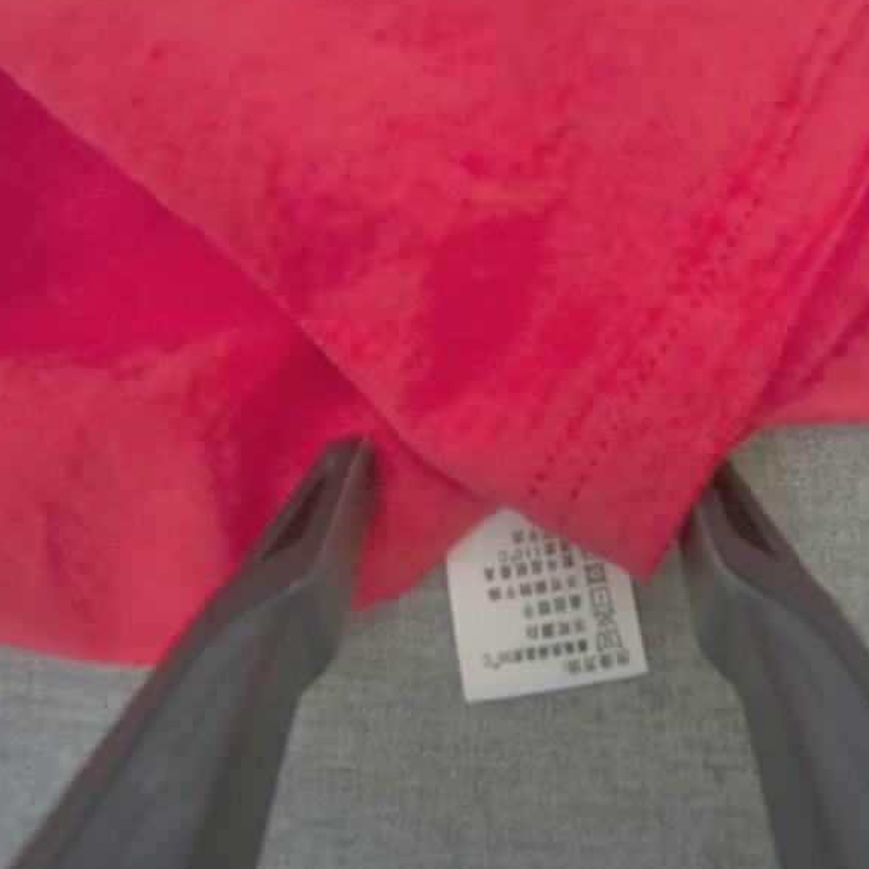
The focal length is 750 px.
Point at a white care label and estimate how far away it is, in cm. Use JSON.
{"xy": [540, 598], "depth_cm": 10.9}
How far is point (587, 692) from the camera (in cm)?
10.7
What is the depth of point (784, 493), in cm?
11.0
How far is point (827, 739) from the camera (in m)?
0.07
